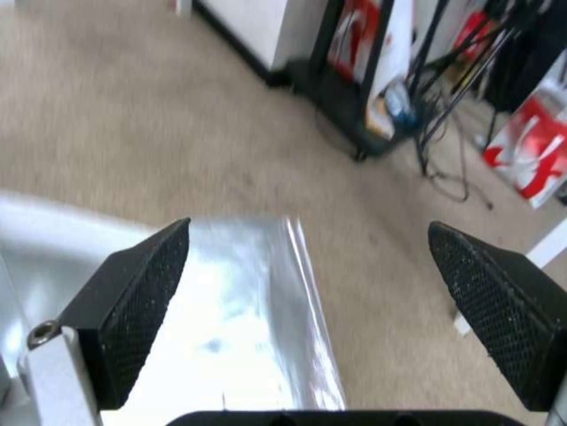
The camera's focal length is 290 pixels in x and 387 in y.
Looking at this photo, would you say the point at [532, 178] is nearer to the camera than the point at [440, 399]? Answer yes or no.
no
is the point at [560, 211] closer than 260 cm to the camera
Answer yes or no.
yes
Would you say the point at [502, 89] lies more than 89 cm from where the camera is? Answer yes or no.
yes
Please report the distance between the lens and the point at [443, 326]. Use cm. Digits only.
65.1
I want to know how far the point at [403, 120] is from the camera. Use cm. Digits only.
104.8
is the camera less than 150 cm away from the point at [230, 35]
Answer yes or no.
yes
